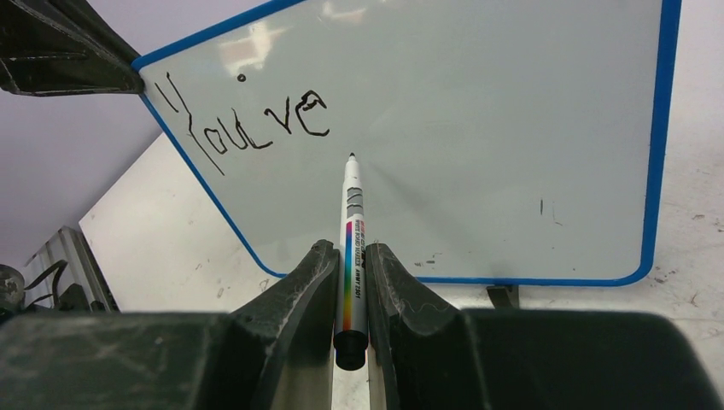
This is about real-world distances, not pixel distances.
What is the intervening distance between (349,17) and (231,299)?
0.309 metres

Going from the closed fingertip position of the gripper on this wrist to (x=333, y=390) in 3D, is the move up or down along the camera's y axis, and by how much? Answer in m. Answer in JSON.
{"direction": "down", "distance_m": 0.125}

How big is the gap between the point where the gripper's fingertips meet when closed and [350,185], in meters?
0.041

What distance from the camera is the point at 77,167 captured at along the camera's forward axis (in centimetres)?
64.9

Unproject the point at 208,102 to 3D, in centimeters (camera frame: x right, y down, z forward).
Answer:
(-10.0, -6.7, 24.5)

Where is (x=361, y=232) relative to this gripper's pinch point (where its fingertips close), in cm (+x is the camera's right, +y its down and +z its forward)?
(0.4, -0.7, 0.1)

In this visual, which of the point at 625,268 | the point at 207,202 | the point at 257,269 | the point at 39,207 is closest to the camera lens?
the point at 625,268

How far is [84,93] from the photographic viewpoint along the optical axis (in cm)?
25.2

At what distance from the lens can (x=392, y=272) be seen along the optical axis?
10.5cm

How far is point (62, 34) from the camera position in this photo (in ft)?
0.765

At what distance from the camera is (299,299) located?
0.085 metres

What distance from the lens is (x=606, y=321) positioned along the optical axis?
0.106 ft

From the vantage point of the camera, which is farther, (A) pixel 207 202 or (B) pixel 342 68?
(A) pixel 207 202

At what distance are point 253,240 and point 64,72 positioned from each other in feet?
0.588

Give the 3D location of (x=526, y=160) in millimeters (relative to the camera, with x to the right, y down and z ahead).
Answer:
(89, -23, 197)

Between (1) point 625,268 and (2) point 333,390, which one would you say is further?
(2) point 333,390

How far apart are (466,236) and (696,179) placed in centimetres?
16.8

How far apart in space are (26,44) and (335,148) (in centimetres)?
21.1

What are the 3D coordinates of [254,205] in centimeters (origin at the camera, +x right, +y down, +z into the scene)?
(-8.3, 0.1, 29.5)

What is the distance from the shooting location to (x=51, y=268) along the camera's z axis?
0.500 metres

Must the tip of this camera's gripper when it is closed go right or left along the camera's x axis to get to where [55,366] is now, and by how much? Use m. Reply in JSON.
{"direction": "left", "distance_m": 0.021}

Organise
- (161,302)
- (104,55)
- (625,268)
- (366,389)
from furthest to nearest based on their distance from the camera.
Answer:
(161,302) > (366,389) > (104,55) > (625,268)

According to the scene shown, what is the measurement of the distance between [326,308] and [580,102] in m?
0.154

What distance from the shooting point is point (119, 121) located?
67.0 centimetres

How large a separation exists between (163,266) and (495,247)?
417mm

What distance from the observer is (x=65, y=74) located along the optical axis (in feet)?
0.813

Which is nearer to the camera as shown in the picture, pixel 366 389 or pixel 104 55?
pixel 104 55
